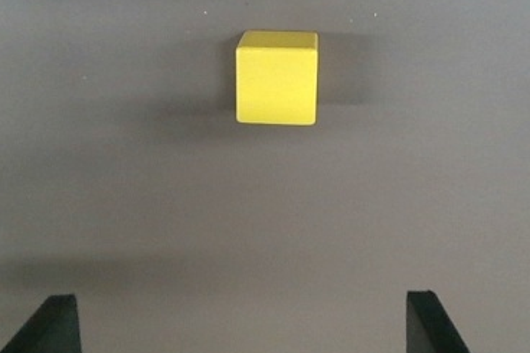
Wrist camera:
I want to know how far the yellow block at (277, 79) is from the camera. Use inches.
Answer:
Around 13.9 in.
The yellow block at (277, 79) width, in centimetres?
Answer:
Around 5.1 cm.
